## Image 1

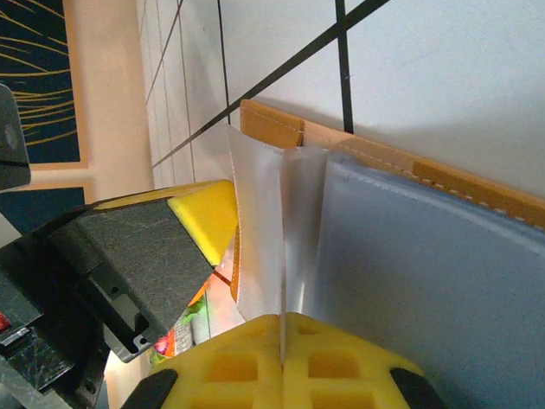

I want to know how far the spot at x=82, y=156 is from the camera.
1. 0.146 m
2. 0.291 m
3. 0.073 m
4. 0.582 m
4. 0.582 m

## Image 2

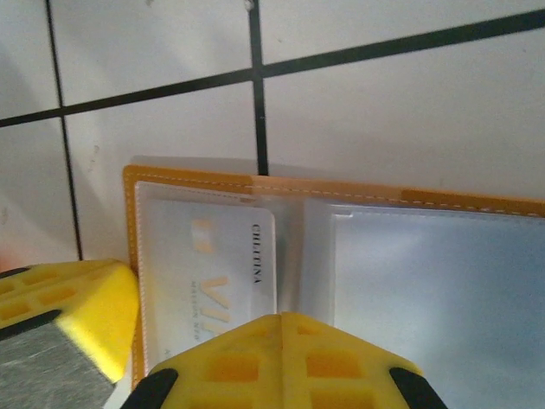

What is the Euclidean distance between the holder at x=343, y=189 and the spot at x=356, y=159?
0.009 m

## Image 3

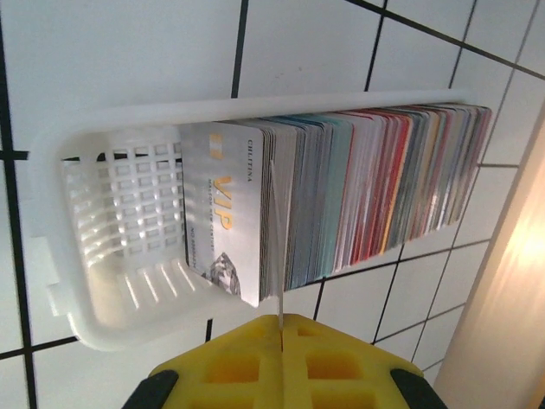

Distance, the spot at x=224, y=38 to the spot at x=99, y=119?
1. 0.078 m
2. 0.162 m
1. 0.078 m

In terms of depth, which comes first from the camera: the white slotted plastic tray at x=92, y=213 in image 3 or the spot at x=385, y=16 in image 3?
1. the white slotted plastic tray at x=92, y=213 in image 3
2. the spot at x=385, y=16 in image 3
1. the white slotted plastic tray at x=92, y=213 in image 3

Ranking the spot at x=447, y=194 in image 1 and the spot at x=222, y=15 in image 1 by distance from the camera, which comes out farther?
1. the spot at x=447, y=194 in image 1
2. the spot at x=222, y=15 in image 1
2. the spot at x=222, y=15 in image 1

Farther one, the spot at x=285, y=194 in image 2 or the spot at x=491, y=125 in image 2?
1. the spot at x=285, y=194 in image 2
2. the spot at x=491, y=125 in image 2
1. the spot at x=285, y=194 in image 2

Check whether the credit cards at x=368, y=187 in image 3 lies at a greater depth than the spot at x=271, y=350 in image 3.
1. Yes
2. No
1. Yes

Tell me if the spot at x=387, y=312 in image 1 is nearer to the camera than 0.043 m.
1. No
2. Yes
1. No

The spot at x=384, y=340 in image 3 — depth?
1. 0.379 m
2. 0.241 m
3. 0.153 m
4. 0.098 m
1. 0.379 m

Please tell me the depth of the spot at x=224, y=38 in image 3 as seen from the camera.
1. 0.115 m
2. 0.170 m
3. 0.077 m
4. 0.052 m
2. 0.170 m

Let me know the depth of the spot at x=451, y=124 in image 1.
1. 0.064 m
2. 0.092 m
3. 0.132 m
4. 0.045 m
1. 0.064 m

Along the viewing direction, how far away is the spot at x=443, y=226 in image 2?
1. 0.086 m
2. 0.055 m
1. 0.086 m

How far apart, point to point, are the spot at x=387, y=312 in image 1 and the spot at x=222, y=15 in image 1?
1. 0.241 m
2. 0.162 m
2. 0.162 m

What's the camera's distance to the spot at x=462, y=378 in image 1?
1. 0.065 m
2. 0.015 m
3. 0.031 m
1. 0.065 m

